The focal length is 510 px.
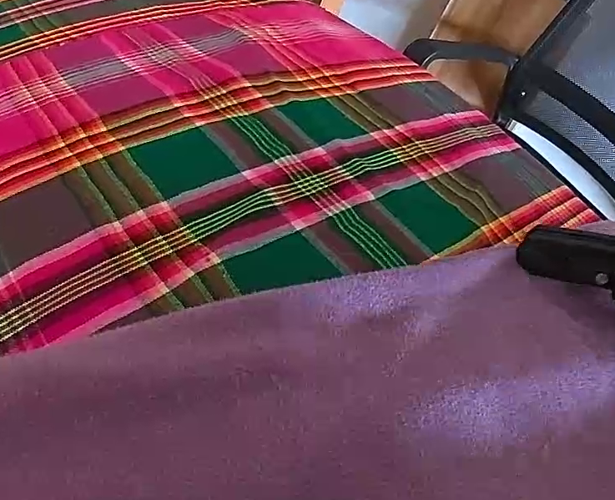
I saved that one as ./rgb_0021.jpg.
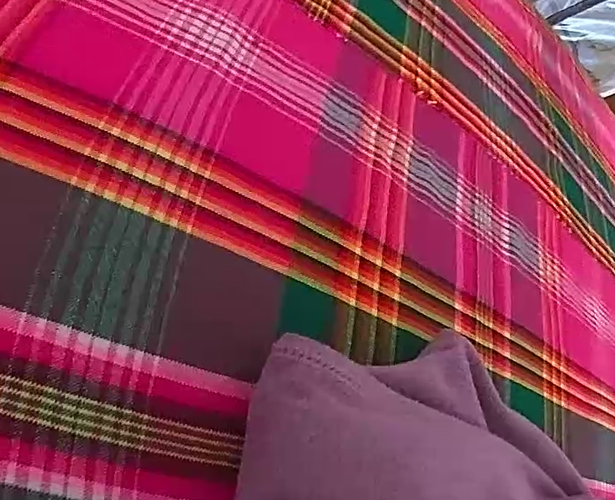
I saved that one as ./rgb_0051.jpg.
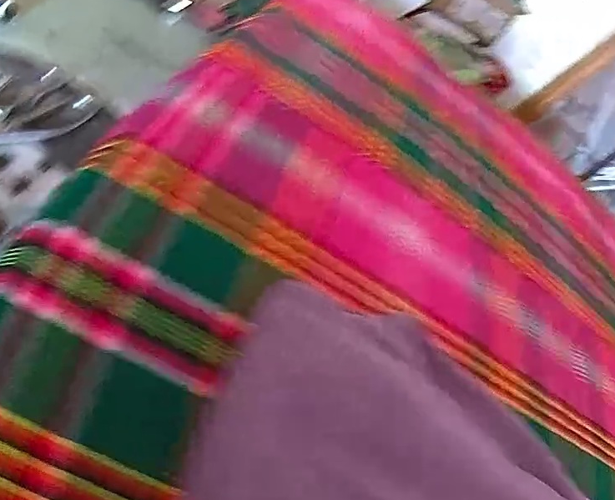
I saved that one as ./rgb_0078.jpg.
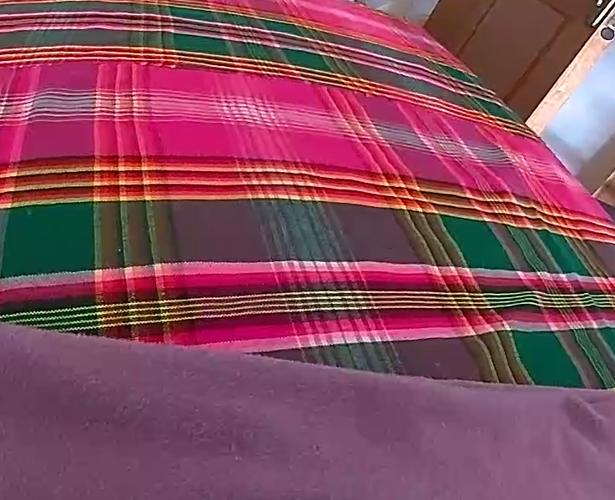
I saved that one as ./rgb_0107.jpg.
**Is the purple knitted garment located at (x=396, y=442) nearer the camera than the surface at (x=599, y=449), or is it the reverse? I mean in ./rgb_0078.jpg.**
the purple knitted garment located at (x=396, y=442)

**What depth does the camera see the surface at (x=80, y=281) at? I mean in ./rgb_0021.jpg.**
It's about 0.159 meters away.

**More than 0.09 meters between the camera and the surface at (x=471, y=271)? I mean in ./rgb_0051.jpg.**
yep

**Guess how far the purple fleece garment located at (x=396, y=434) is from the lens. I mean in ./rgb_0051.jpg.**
It's roughly 0.125 meters from the lens.

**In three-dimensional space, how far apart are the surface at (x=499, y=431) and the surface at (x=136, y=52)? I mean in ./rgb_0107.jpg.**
Roughly 0.290 meters.

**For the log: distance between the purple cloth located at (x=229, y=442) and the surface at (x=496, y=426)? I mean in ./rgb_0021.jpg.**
Just about 0.079 meters.

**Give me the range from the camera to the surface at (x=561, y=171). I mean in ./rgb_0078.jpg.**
Its depth is about 0.609 meters.

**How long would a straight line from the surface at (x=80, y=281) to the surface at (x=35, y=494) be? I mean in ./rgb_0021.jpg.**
About 0.076 meters apart.

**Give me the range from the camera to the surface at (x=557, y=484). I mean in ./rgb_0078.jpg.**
The depth is 0.213 meters.

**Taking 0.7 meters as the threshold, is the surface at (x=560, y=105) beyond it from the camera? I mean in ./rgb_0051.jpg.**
nope

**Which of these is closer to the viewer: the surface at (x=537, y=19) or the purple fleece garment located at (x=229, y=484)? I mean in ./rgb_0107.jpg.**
It's the purple fleece garment located at (x=229, y=484).

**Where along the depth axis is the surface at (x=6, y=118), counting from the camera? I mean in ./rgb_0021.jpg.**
The depth is 0.213 meters.

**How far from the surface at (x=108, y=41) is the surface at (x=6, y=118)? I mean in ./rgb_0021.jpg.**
roughly 0.094 meters

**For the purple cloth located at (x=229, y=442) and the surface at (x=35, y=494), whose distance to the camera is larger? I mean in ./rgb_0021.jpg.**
The purple cloth located at (x=229, y=442), by depth.

